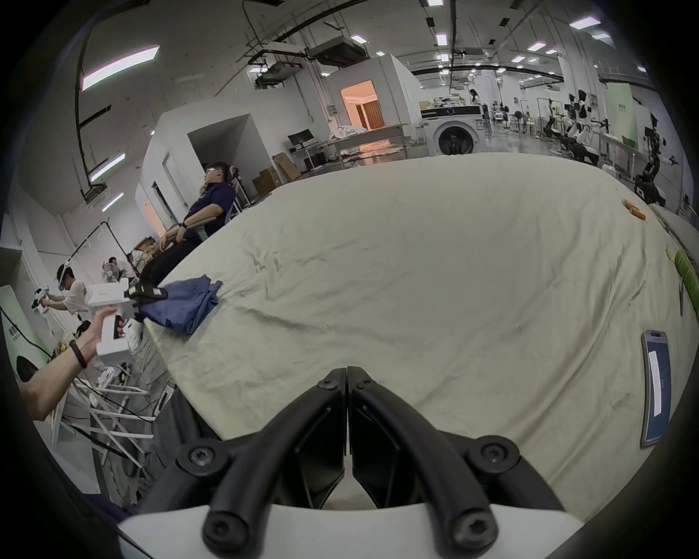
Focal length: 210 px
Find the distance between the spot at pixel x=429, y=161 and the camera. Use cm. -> 75.0 cm.
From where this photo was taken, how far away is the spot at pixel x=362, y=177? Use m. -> 0.791 m.
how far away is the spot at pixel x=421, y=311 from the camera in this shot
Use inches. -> 9.5 in.
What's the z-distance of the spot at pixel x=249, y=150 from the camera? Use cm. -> 472.8 cm.
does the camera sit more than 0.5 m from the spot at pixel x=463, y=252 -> No.
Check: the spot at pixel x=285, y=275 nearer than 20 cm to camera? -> No.
